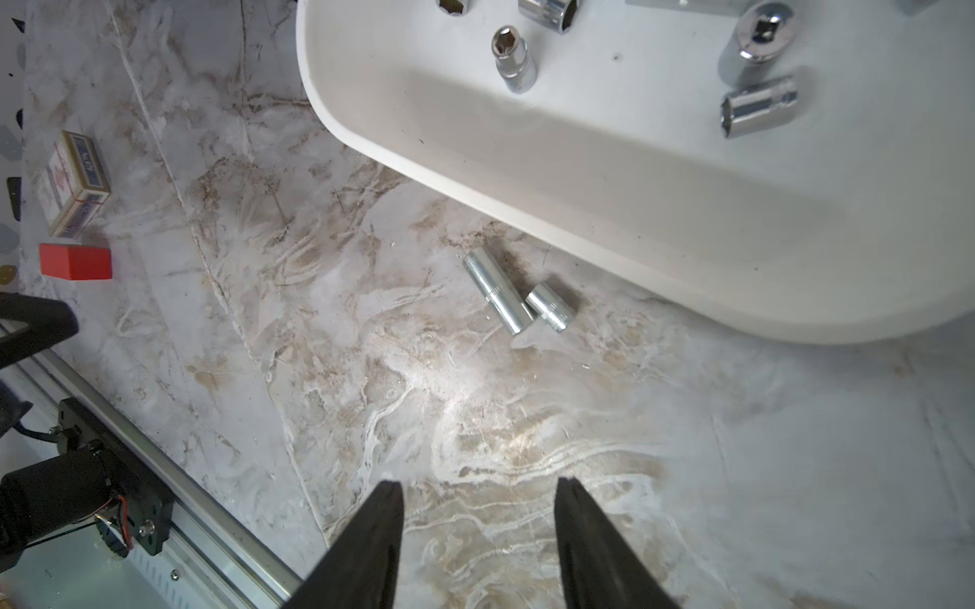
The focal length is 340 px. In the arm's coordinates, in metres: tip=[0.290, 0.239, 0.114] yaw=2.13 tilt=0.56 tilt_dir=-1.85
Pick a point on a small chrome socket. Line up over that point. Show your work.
Small chrome socket: pixel (509, 47)
Spot straight below the gripper: (553, 393)
Gap right in the image ≈ -0.018 m
Gap up in the image ≈ 0.156 m
Image right, in the arm's axes = (cos(yaw), sin(yaw)) = (cos(2.13), sin(2.13)) = (-0.531, 0.848)
Image up, in the arm's axes = (-sin(yaw), cos(yaw)) = (-0.848, -0.531)
Move = gap right × image right + gap up × image up = -0.018 × (-0.531, 0.848) + 0.156 × (-0.848, -0.531) = (-0.123, -0.098) m
New position = tip + move = (0.290, 0.239) + (-0.123, -0.098) = (0.167, 0.141) m
Distance to move = √((-0.123)² + (-0.098)²) = 0.157 m
Lined up to begin with (within 0.02 m)? 0.157 ≥ 0.02, so no
